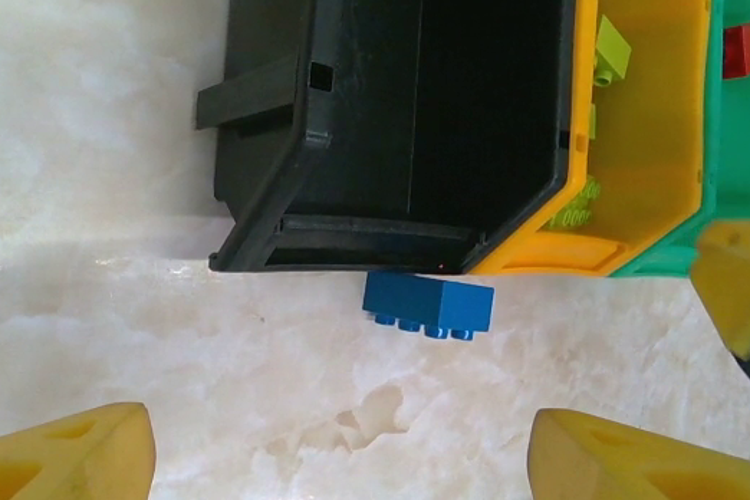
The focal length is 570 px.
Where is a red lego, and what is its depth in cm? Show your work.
Position in the image: (737, 51)
Endpoints: (739, 25), (739, 76)
Apparent size = 76 - 25 = 51 px
Physical size: about 3.2 cm
Depth = focal length * physical size / apparent size = 570 * 3.2 / 51 = 35.8 cm
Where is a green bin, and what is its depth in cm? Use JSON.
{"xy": [749, 154], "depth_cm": 36.7}
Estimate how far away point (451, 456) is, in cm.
30.0
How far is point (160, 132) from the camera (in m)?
0.203
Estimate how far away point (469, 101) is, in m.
0.246
